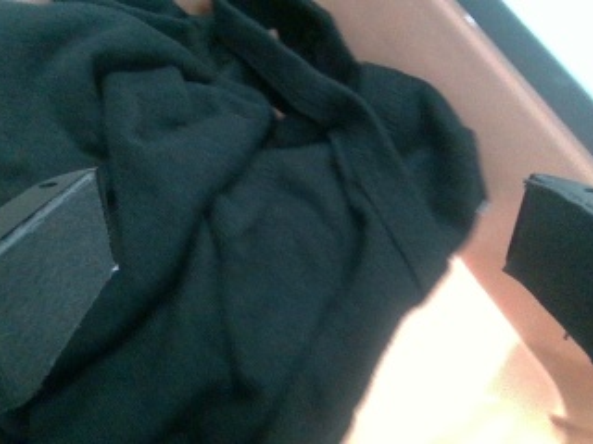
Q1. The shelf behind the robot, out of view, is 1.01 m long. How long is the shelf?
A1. The shelf is 1.01 m long.

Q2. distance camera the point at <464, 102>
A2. 15.0 cm

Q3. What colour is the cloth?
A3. The cloth is a very dark green, close to black.

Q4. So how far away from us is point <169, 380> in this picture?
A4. 10.5 cm

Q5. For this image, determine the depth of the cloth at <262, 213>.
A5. 12.8 cm

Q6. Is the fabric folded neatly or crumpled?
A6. The fabric is crumpled.

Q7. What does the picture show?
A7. A crumpled dark cloth lies on a pale orange-pink surface, with dark gripper fingers at the left and right edges.

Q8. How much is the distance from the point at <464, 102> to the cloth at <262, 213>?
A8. 8.6 cm

